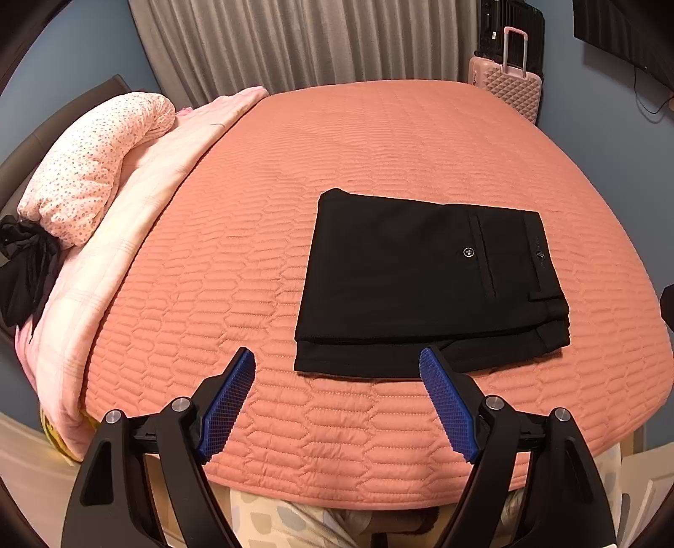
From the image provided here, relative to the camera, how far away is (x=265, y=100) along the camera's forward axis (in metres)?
0.961

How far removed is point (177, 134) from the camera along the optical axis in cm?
76.1

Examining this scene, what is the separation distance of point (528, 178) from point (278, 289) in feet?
1.771

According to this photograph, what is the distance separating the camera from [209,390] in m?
0.082

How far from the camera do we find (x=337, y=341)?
0.270 metres

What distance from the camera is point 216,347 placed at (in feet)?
0.986

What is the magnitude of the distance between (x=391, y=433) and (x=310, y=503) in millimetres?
115

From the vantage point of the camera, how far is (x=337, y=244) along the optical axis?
33.9cm

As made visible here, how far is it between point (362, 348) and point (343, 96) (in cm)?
95.3

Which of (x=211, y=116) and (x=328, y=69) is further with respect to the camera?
(x=328, y=69)

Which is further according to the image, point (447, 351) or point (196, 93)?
point (196, 93)

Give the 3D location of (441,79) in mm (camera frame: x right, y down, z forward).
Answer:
(619, -1226, 1116)

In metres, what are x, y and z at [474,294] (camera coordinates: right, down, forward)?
(0.155, 0.013, 0.269)

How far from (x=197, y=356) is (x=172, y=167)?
0.587 meters

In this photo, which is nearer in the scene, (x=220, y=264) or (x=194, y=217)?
(x=220, y=264)

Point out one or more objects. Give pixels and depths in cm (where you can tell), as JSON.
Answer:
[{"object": "dotted pillow", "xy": [92, 168]}, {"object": "salmon quilted bed", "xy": [337, 168], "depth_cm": 48.4}, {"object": "black cloth", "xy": [25, 265]}]

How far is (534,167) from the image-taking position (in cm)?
44.1

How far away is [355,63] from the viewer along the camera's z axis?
1.115 metres
